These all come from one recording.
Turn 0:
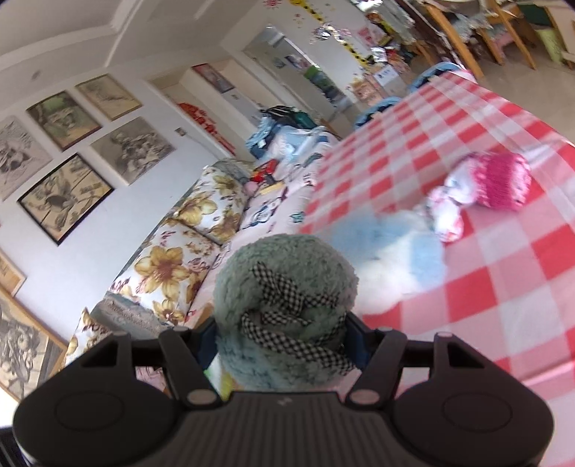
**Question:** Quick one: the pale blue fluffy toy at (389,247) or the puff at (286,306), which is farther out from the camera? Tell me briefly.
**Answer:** Farther: the pale blue fluffy toy

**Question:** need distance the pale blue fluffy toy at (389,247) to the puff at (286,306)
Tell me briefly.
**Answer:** Around 0.192 m, point to point.

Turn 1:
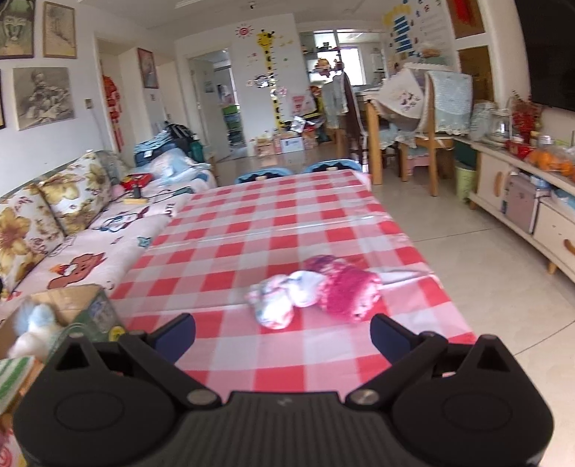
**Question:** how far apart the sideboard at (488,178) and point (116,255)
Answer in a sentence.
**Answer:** They're about 1.769 m apart.

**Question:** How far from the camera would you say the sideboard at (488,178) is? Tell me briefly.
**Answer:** Somewhere near 1.211 m.

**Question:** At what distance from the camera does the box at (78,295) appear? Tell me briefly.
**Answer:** Around 0.299 m.

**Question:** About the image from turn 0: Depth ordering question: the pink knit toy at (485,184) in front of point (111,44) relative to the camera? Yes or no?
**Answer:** yes

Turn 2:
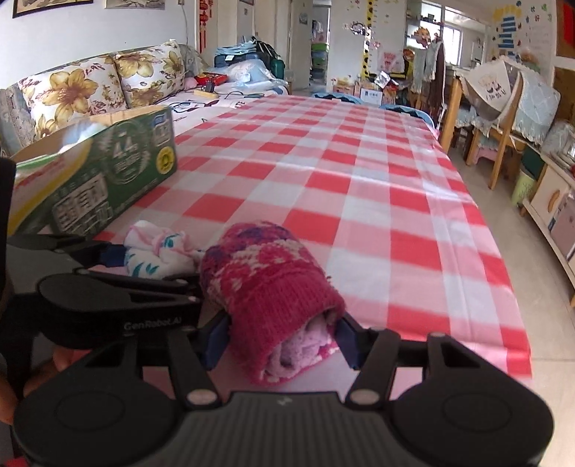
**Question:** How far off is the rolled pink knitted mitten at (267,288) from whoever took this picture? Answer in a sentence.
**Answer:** The depth is 0.118 m.

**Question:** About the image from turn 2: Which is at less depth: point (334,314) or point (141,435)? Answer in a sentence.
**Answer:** Point (141,435) sits closer.

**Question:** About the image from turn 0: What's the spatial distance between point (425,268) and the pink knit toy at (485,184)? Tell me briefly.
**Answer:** Close to 0.119 m.

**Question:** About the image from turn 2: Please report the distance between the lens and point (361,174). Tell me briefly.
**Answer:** 0.388 m, roughly.

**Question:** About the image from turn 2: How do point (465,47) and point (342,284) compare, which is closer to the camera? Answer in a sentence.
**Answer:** Pretty sure it's point (342,284).

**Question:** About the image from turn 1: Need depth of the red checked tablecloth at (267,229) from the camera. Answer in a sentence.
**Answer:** I'd estimate 0.596 m.

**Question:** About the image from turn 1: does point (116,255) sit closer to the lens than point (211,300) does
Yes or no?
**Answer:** no

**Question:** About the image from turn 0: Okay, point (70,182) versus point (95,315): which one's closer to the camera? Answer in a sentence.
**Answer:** Point (95,315) is closer to the camera.

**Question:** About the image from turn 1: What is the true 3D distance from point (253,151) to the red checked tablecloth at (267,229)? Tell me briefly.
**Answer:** Straight line: 3.781 m.

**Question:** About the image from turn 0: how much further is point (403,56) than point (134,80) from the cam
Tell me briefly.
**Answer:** by 1.142 m

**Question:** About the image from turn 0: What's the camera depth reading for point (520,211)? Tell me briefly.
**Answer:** 0.230 m, roughly.

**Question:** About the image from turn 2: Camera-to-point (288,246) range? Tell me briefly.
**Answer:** Approximately 0.141 m.

